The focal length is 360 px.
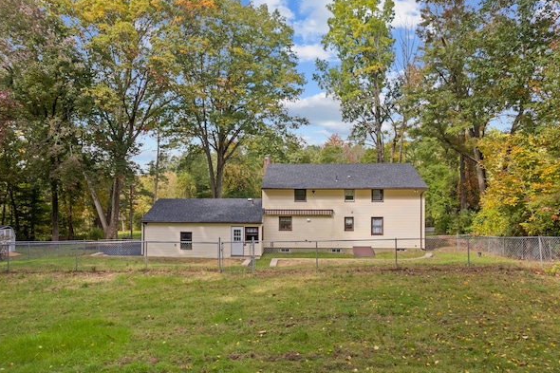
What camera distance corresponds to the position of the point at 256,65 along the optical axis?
29037mm

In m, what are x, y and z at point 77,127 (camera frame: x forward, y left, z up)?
(24.52, 13.85, 4.03)

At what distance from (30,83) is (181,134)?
11345mm

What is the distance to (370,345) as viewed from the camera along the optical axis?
21.0 ft

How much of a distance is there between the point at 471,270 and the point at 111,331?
12.1 m

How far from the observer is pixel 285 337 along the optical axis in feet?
22.6

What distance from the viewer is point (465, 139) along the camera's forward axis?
28881 mm

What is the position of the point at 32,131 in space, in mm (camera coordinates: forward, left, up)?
(23755, 16334, 3648)

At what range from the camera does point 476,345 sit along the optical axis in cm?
635

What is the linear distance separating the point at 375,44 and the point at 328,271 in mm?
24821

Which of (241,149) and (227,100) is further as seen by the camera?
(241,149)

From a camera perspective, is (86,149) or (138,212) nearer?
(86,149)

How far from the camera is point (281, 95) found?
102 feet

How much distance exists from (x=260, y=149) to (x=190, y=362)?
25.3 m

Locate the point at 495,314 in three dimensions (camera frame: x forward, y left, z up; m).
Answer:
(8.13, -4.95, -2.93)

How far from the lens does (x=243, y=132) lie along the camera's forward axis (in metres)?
31.5

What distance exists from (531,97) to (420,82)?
1139cm

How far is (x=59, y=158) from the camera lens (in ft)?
84.6

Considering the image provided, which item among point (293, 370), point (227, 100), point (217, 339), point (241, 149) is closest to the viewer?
point (293, 370)

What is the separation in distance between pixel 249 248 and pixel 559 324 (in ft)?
54.4

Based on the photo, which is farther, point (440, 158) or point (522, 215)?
point (440, 158)

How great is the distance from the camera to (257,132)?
1227 inches

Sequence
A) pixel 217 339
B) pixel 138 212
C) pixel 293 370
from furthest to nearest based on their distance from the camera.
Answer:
pixel 138 212 → pixel 217 339 → pixel 293 370
